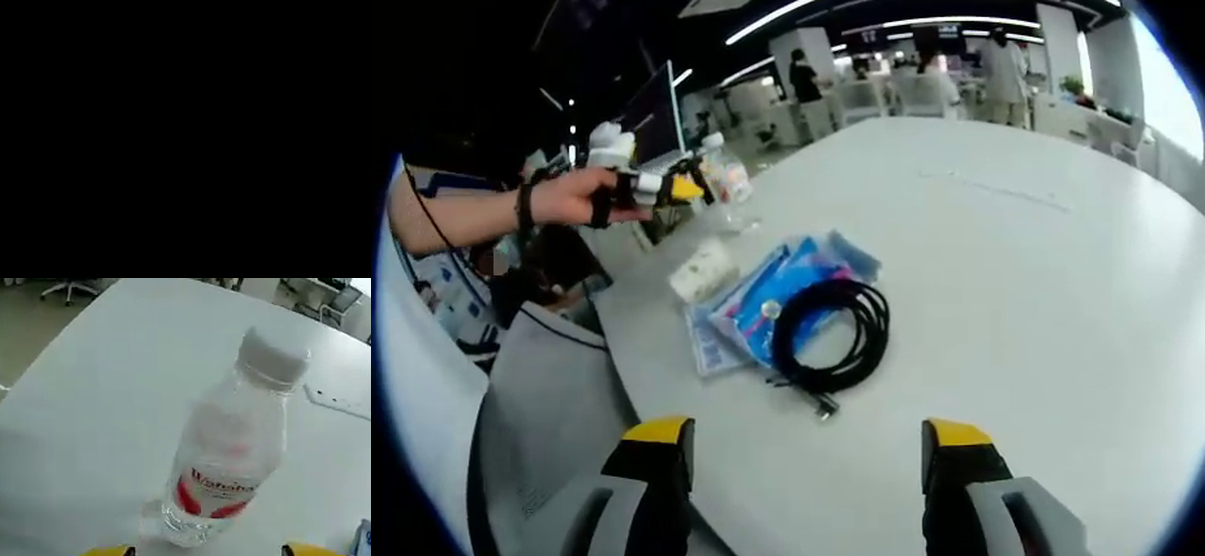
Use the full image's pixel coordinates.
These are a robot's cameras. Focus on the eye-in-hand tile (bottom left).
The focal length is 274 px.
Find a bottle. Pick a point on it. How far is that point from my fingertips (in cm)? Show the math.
Where the fingertips would meet: at (203, 533), depth ≈ 12.4 cm
Bottle: at (227, 450), depth ≈ 13.2 cm
Ahead = object depth − fingertip depth = 13.2 − 12.4 = 0.8 cm
Right of the fingertips ≈ 1.2 cm
Down from the fingertips ≈ -4.0 cm
Straight-line distance = √(ahead² + right² + down²) = √(0.8² + 1.2² + (-4.0)²) = 4.3 cm
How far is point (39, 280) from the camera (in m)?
2.45
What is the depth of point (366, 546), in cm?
23.7
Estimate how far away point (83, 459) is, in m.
0.24
